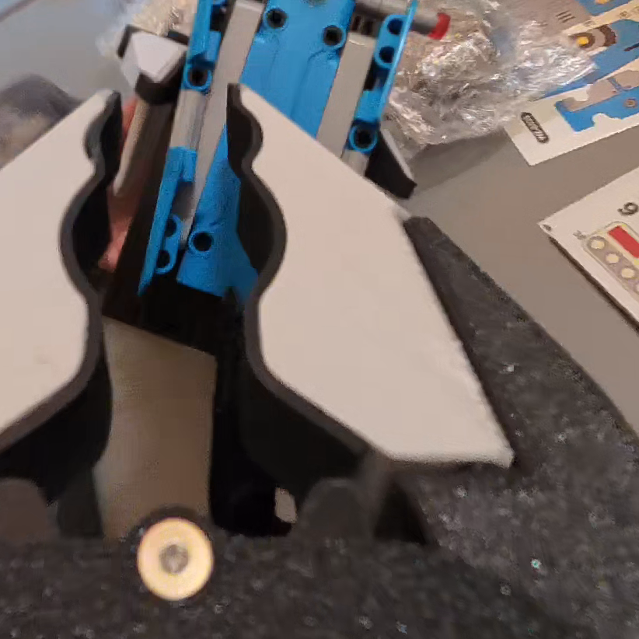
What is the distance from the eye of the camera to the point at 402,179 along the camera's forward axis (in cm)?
17.5

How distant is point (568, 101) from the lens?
1.093 ft

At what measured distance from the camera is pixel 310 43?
160 mm

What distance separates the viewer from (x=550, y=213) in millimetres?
317

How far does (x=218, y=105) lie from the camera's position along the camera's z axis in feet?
0.506

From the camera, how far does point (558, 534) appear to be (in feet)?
0.228

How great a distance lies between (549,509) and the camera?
0.233 ft

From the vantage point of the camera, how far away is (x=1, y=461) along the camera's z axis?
0.064 metres
